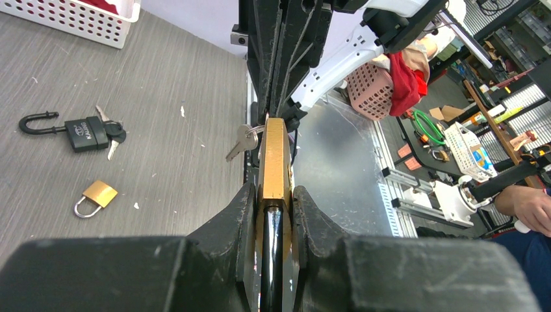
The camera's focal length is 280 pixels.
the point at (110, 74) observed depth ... 55.1cm
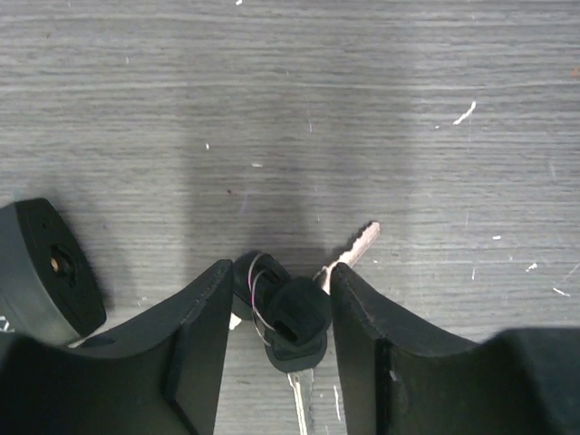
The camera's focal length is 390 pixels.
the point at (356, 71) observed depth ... 15.8cm
